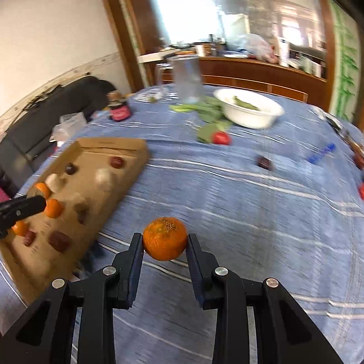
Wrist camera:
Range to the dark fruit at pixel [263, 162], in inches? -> ~9.8 inches
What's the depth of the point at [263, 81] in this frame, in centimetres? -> ~70.5 centimetres
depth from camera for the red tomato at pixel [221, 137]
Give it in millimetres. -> ~289 millimetres
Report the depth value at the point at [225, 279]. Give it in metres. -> ~0.071 metres
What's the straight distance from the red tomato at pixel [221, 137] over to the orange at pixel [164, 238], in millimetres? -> ~231 millimetres
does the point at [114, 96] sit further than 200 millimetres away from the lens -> yes
